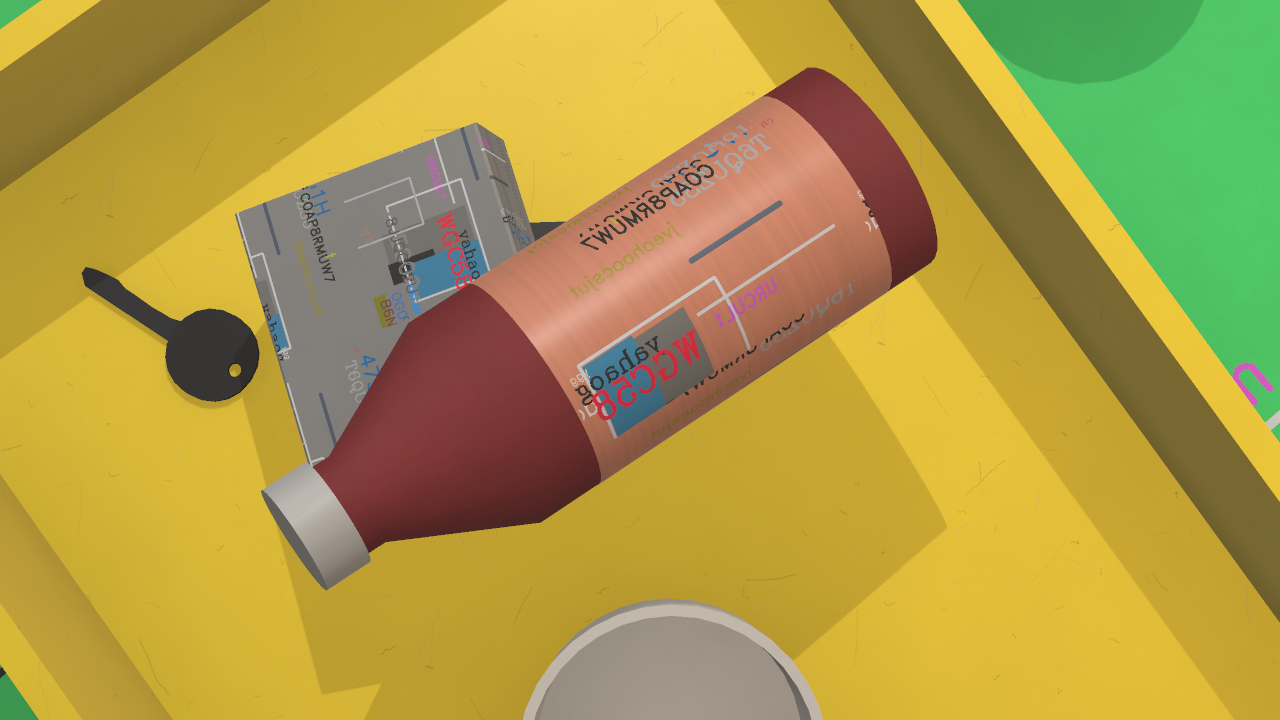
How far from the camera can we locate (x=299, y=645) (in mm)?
885

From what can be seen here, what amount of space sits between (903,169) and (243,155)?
22.7cm

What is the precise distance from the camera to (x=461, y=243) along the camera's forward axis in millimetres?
810

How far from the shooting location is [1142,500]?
2.910ft

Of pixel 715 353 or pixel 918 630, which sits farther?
pixel 918 630

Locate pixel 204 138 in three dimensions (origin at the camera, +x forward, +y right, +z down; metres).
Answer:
(0.893, -0.130, -0.066)

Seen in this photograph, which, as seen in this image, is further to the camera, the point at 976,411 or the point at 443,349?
the point at 976,411

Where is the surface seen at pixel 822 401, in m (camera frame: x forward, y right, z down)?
(0.889, 0.054, 0.012)

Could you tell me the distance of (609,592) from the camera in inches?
34.86

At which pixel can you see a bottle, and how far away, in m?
[618, 328], 0.743 m

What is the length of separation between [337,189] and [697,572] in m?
0.162

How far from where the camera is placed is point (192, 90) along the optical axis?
894 millimetres

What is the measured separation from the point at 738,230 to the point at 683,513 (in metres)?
0.156

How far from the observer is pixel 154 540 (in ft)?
2.908

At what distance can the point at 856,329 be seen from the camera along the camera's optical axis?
89.0cm

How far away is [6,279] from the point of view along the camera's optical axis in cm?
89.1

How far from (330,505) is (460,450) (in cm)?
3.5
